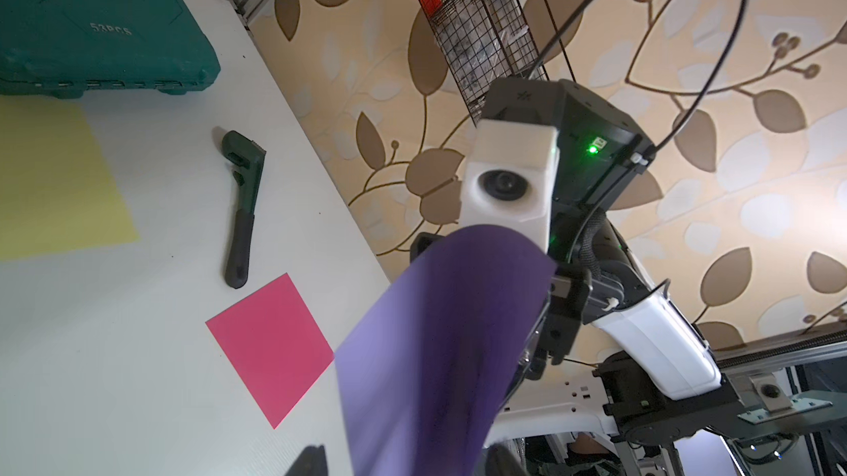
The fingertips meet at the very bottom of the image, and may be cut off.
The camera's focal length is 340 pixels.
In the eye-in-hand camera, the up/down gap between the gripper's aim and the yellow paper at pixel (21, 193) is 1.2 centimeters up.
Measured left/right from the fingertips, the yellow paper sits 33.3 centimeters left.
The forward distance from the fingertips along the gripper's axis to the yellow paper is 22.7 centimeters.
